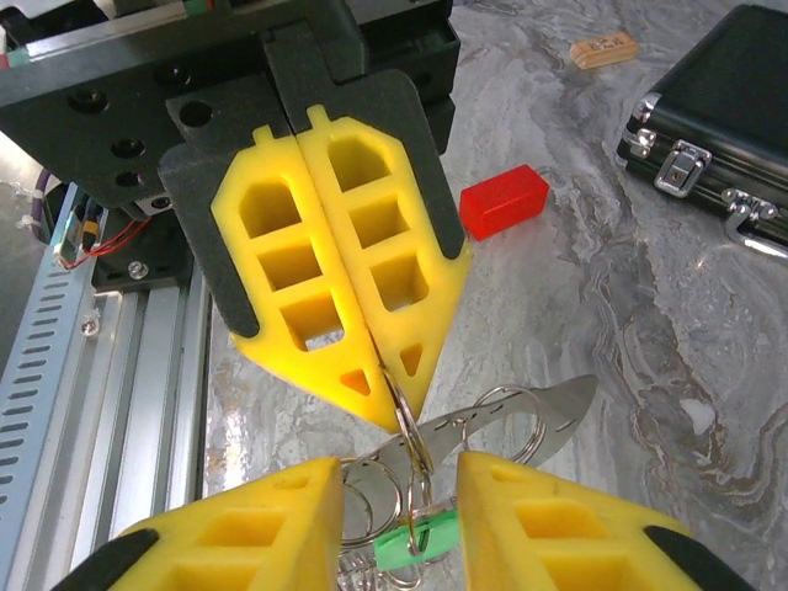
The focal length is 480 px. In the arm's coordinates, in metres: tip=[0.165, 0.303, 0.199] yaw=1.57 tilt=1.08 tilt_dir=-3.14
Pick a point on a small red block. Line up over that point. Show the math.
Small red block: at (504, 201)
Where the gripper would land: (405, 584)
Offset right in the image ≈ 0.078 m
Offset up in the image ≈ 0.234 m
Image right, in the arm's axes = (cos(yaw), sin(yaw)) = (cos(1.57), sin(1.57)) = (0.001, 1.000)
Image up, in the arm's axes = (-sin(yaw), cos(yaw)) = (-1.000, 0.001)
Move = offset right · image right + offset up · image up = 0.078 · (0.001, 1.000) + 0.234 · (-1.000, 0.001) = (-0.234, 0.078) m
Goal = tip + move = (0.165, 0.303) + (-0.234, 0.078) = (-0.069, 0.381) m
Length of the move = √((-0.234)² + 0.078²) = 0.247 m
Lined up before moving (within 0.02 m)? 0.247 ≥ 0.02, so no
